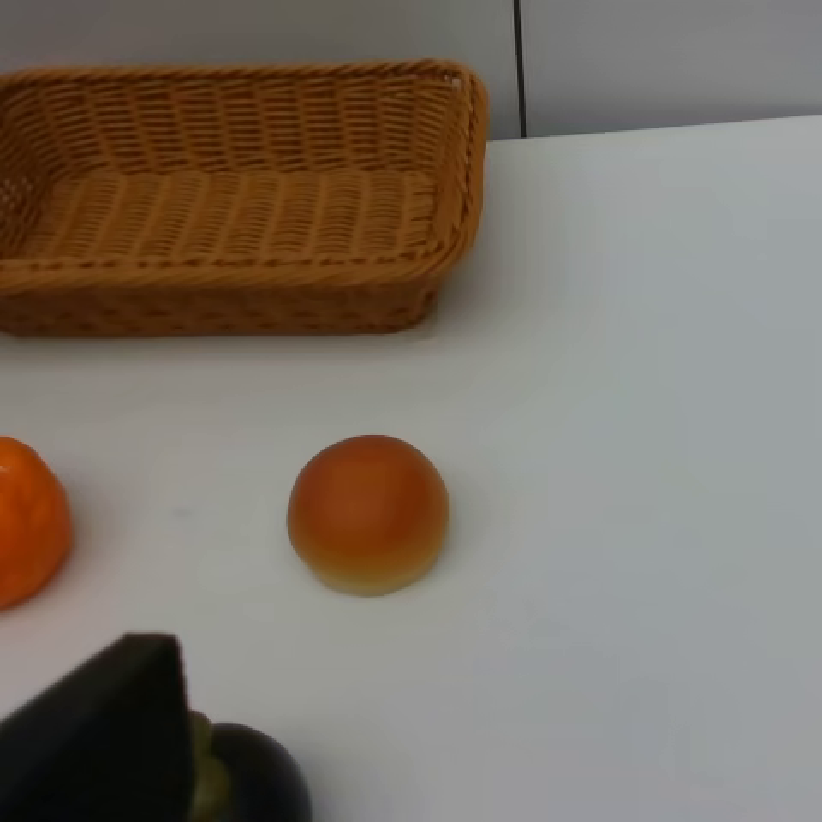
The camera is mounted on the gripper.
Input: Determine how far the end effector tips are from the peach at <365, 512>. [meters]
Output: about 0.302 m
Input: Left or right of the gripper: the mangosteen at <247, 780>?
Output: left
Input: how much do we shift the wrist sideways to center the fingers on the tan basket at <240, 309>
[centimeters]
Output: left: 14.6 cm
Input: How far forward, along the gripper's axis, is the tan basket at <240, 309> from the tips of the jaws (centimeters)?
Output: about 41.0 cm
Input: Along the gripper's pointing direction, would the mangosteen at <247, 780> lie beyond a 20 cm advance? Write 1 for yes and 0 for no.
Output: 0
